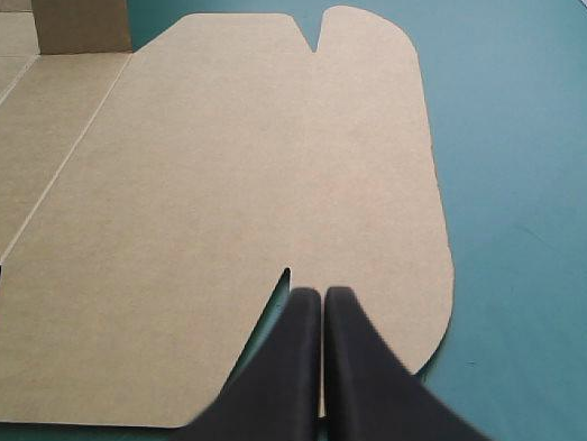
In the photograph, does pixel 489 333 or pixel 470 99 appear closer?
pixel 489 333

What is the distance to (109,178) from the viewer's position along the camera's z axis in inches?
15.93

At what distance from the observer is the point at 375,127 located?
0.440m

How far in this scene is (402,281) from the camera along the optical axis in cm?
33.3

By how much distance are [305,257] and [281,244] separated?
1.9 cm

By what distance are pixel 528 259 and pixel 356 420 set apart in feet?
0.994

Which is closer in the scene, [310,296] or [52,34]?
[310,296]

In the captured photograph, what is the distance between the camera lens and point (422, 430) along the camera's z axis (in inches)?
2.75

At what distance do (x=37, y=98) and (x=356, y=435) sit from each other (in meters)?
0.489

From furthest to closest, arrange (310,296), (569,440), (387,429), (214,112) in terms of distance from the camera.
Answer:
(214,112) → (569,440) → (310,296) → (387,429)

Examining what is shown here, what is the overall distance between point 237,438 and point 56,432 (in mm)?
247

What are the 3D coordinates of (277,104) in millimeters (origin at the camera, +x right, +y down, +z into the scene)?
(-13, -98, 465)

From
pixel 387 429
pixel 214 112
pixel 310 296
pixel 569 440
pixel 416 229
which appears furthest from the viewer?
pixel 214 112

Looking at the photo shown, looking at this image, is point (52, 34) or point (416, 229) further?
point (52, 34)

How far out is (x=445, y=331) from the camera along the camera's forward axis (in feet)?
1.012

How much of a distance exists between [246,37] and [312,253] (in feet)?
0.955

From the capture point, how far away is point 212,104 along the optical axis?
0.467 m

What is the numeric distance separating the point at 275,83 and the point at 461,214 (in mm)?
211

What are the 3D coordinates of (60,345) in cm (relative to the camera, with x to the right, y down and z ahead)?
(-12.5, 6.7, 31.1)

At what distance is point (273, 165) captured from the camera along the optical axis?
41.0 centimetres

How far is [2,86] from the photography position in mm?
494

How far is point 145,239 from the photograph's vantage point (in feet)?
1.188

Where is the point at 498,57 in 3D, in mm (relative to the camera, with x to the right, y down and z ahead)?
(194, -154, 512)
